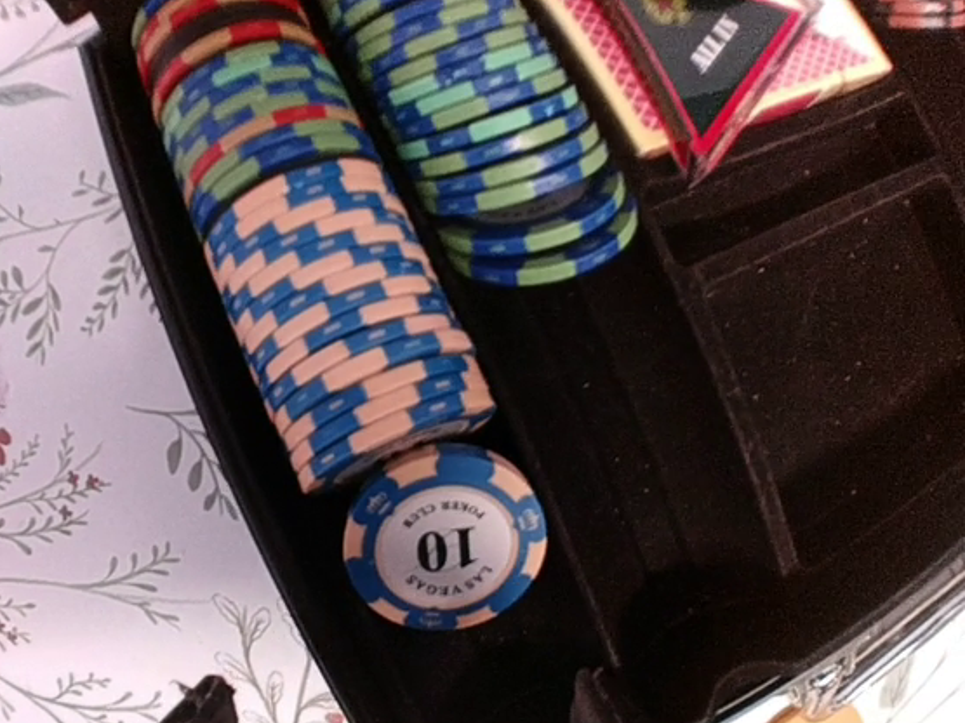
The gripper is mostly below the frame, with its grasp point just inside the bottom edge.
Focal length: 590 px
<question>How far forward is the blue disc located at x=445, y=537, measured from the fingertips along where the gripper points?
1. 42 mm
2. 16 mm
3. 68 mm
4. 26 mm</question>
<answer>4</answer>
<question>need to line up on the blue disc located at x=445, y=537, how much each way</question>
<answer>7 mm right, 18 mm up.</answer>
